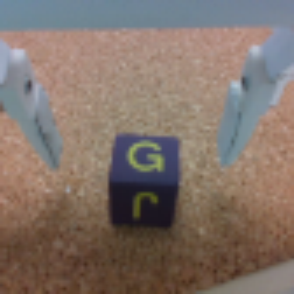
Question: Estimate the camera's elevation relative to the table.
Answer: 0.170 m

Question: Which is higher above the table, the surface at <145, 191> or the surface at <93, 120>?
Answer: The surface at <145, 191>

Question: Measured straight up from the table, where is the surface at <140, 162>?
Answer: 0.036 m

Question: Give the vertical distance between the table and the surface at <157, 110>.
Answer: 0.000 m

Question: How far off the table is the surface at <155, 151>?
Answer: 0.036 m

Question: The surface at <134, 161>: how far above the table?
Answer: 0.036 m

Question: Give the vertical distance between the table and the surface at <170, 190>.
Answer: 0.033 m

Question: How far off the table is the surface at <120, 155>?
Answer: 0.036 m

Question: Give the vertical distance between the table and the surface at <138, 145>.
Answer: 0.036 m

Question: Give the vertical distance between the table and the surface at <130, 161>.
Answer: 0.036 m

